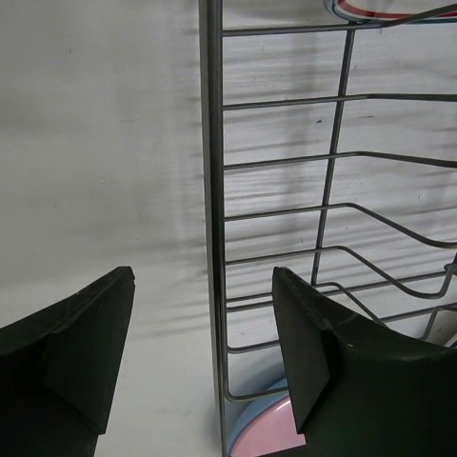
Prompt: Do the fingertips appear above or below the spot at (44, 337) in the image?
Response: above

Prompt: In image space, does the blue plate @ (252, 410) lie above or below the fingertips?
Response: below

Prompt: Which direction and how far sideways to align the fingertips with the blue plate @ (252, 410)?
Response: 4.0 cm right

